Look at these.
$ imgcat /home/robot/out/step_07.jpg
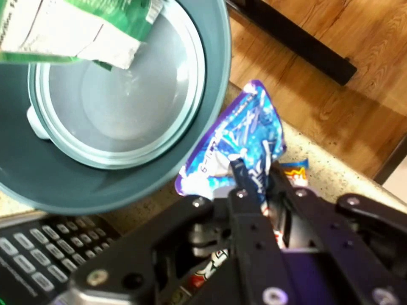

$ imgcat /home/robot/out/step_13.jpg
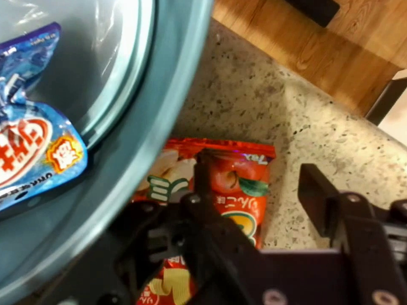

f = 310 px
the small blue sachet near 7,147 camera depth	16.9 centimeters
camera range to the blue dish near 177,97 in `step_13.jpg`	10.0 centimeters
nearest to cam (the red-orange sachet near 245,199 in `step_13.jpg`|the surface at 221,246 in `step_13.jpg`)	The surface at 221,246 in `step_13.jpg`
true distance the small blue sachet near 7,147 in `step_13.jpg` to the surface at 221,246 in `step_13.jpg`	14.0 centimeters
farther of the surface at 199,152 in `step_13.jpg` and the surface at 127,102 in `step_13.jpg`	The surface at 199,152 in `step_13.jpg`
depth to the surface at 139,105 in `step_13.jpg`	16.7 centimeters
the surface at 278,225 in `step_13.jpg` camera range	22.8 centimeters
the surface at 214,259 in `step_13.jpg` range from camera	8.9 centimeters
